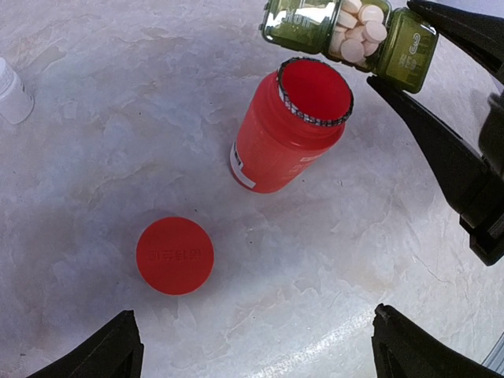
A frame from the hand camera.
**Turning the photo upside down by spinning it 180 degrees, on which side would the small white bottle at pixel (16,102) appear, left or right?**
Right

**Is nudging the small white bottle at pixel (16,102) to the right in the camera frame the way to close the gap between it and the gripper?**
Yes

